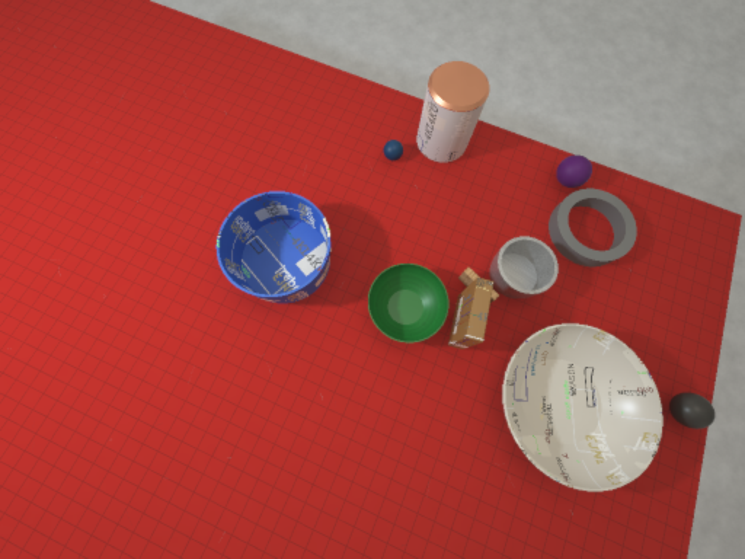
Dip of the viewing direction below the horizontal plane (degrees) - 74 deg
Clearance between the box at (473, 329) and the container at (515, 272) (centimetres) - 3.2 centimeters
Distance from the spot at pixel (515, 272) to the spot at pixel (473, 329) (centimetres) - 15.0 centimeters
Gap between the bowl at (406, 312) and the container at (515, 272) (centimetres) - 6.7 centimeters
